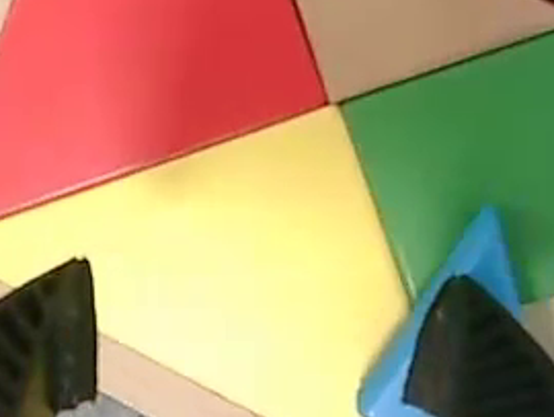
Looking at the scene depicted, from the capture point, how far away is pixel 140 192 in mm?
161

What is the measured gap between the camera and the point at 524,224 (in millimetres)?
148

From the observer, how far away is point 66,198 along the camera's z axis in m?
0.164

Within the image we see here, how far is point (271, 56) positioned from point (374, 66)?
0.016 meters

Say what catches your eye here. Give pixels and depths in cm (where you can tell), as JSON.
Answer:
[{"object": "green square", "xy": [511, 148], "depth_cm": 14.6}, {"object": "tan triangle", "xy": [388, 3], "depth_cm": 14.3}, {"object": "small light blue triangle", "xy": [479, 253], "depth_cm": 14.6}, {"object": "red triangle", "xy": [122, 31]}, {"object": "yellow triangle", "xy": [214, 257]}]

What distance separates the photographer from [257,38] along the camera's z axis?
14.9cm

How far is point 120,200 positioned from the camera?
16.2 cm

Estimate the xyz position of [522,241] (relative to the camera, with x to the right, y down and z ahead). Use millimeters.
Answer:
(36, 5, 149)

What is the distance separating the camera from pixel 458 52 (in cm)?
14.4

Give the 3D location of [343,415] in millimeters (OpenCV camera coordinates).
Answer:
(11, 35, 164)

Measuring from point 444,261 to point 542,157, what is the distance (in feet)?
0.071

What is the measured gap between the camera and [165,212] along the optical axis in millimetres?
162

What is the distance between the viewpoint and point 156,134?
157mm
